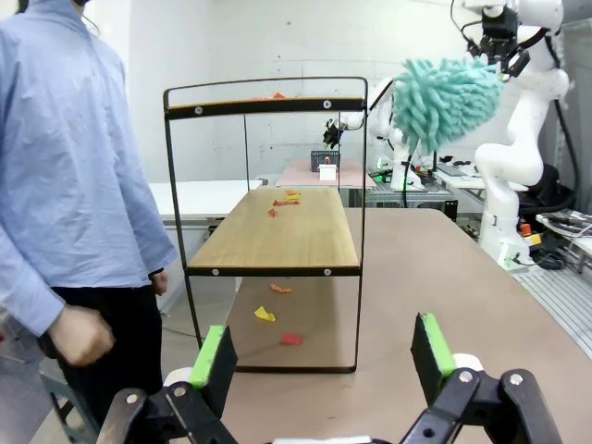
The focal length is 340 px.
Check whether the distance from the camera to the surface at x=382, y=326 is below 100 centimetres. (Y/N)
Y
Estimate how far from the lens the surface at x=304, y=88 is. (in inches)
133.5 inches
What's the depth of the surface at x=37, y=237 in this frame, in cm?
38.8 centimetres
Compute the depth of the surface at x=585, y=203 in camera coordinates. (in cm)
262.2 centimetres
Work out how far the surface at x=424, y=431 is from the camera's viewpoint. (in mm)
70 millimetres
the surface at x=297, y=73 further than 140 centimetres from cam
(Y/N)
Y
